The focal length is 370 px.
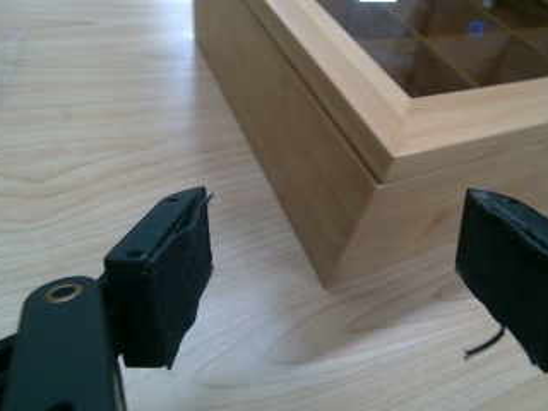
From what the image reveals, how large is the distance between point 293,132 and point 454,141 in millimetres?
72

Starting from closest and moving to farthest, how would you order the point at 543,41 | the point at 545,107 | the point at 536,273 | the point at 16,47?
the point at 536,273 < the point at 545,107 < the point at 543,41 < the point at 16,47

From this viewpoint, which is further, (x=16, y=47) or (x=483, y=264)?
(x=16, y=47)

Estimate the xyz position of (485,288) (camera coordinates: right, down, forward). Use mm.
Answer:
(52, 21, 88)

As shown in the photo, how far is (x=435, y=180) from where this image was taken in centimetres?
13.2

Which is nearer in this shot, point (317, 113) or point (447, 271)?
point (317, 113)

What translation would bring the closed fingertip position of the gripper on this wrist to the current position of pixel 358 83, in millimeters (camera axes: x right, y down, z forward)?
(13, -52, 19)

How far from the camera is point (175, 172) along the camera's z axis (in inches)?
8.23

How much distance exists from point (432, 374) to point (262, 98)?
154mm

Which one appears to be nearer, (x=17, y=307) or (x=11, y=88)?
(x=17, y=307)

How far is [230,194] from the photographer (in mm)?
204

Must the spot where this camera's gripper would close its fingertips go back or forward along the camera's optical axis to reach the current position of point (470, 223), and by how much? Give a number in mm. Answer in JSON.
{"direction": "back", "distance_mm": 20}

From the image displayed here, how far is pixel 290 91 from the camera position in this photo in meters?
0.16

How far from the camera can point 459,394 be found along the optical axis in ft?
0.50

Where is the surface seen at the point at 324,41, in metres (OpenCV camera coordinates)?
(0.020, -0.065, 0.147)

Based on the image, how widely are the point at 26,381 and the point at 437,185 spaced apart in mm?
131

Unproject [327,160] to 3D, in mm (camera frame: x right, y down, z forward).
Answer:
(21, -18, 145)

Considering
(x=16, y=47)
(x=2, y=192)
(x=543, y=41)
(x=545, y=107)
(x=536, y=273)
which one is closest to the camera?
(x=536, y=273)

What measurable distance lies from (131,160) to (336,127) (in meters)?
0.13

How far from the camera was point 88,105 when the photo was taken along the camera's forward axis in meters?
0.23

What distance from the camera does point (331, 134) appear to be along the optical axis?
13.8 cm

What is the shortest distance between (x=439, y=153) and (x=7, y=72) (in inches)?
10.27

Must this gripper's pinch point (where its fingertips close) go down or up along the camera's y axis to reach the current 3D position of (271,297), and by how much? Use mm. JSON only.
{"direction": "down", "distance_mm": 34}

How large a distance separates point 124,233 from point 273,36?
0.376 feet

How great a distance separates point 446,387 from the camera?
0.504 feet

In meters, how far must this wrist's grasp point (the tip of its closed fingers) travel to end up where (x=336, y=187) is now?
0.03

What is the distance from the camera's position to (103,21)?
0.972 ft
